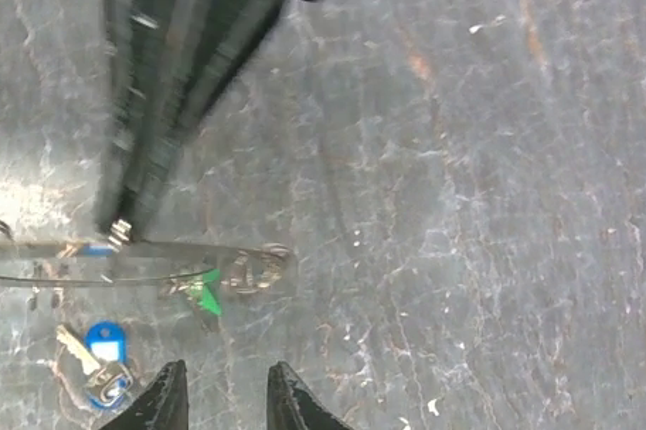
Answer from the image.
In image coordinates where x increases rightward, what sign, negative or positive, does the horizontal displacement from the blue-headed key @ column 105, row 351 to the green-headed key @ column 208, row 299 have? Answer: positive
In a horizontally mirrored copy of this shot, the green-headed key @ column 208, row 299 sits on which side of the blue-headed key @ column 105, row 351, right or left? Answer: left
